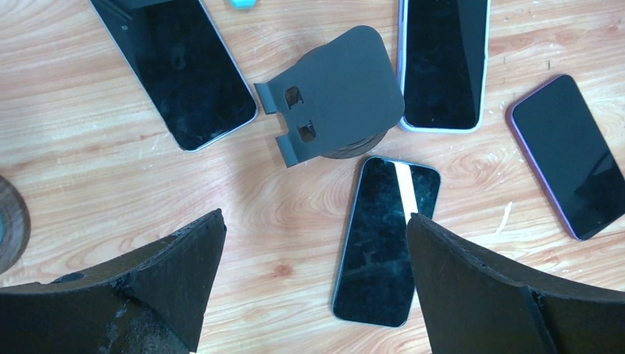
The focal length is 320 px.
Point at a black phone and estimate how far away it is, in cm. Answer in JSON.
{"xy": [556, 132], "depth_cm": 28.5}
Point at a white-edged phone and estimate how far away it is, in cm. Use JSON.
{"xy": [444, 25], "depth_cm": 26.0}
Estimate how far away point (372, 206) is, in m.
0.271
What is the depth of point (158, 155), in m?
0.254
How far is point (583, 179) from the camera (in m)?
0.291
